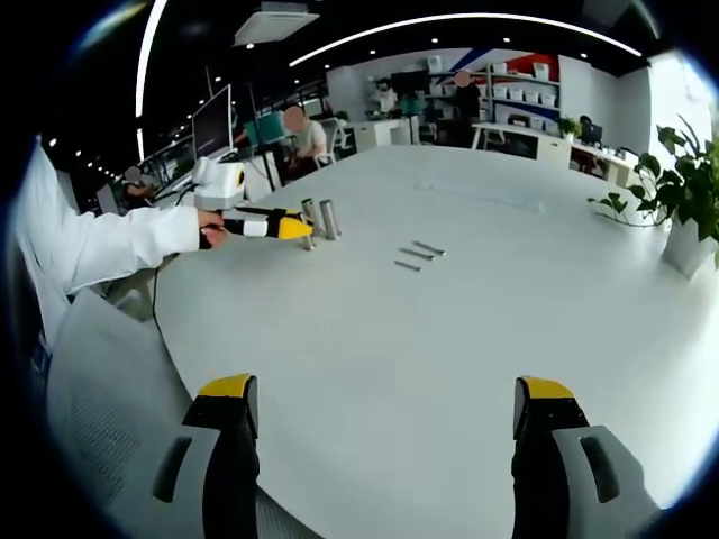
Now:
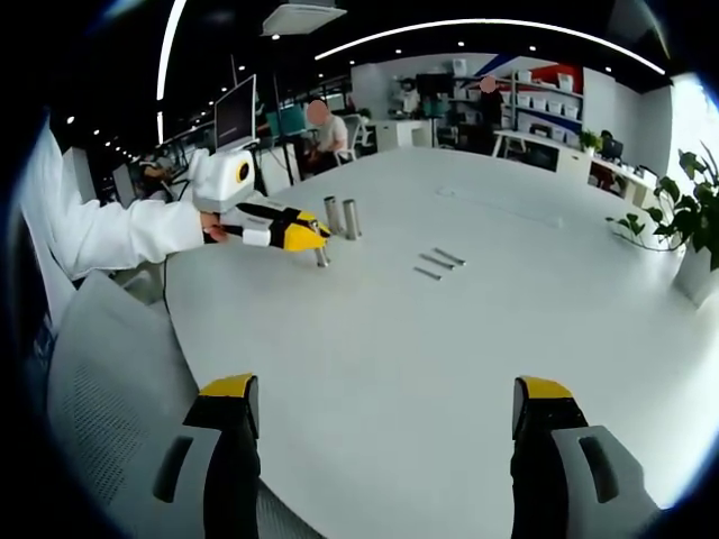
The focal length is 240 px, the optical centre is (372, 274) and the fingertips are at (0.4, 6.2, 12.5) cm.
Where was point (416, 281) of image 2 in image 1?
[400, 275]
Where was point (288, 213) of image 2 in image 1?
[277, 212]
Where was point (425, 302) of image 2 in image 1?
[410, 296]
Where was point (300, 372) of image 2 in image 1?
[292, 370]
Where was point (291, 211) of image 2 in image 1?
[279, 210]
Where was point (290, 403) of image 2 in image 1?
[283, 404]
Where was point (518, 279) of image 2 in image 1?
[501, 265]
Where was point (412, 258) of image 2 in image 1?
[393, 253]
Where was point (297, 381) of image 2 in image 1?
[289, 380]
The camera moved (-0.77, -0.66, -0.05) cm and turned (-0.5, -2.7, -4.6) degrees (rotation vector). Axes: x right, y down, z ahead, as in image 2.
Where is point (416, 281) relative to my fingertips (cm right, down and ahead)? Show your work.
Match in image 1: (400, 275)
Lens distortion: small
Without the rotation = (400, 275) rotated by (0.5, 2.7, 4.6) degrees = (411, 276)
Parallax in x = 411 - 416 = -5 px, too small to triangulate
Depth by eye: about 29.1 cm
Right of the camera = (x - centre x) * depth / focal length = (416 - 372) * 29.1 / 240 = 5.3 cm
Down from the camera = (y - centre y) * depth / focal length = (281 - 274) * 29.1 / 240 = 0.8 cm
From the fingertips = (right, down, depth) - fingertips = (5.3, 0.8, 29.1) - (0.4, 6.2, 12.5) = (4.9, -5.4, 16.6) cm
Would the fingertips close on that exact spot? no
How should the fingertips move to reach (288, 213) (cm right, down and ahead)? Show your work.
Match in image 1: (277, 212)
Lens distortion: small
Without the rotation = (277, 212) rotated by (0.5, 2.7, 4.6) degrees = (295, 204)
Parallax in y = 204 - 213 = -9 px, too small to triangulate
Depth by eye: about 27.6 cm
Right of the camera: about -10.5 cm
Down from the camera: about -7.6 cm
From the fingertips = (right, down, depth) - fingertips = (-10.5, -7.6, 27.6) - (0.4, 6.2, 12.5) = (-10.9, -13.8, 15.1) cm
Would the fingertips close on that exact spot? no
